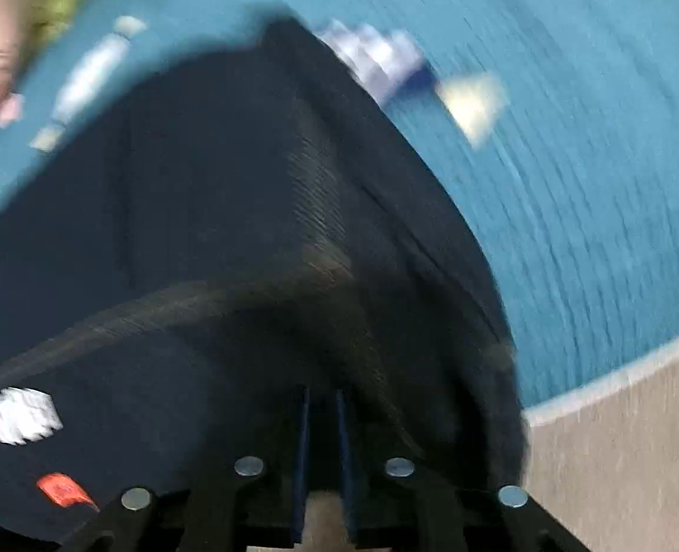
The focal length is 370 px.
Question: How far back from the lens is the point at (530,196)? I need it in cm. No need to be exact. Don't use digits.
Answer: Eighteen centimetres

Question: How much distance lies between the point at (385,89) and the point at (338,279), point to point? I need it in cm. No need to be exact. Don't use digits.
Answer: Fourteen centimetres

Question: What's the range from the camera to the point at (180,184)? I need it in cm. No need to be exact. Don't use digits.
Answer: Seventeen centimetres

